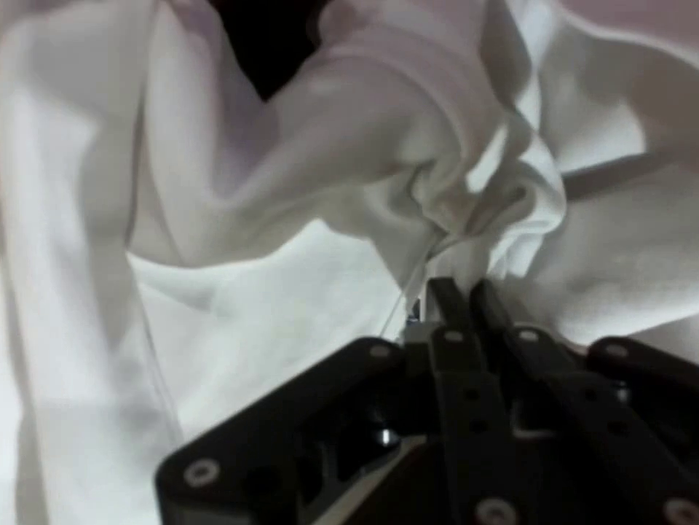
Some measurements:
1. Distance of pixel [691, 496] from the lens, in centimetres? Digits only.
7.0
2. which one closer to camera, pixel [533, 451] or pixel [532, 332]?
pixel [533, 451]
3. please estimate depth for pixel [596, 412]
(Unit: centimetres) Digits only.
9.2
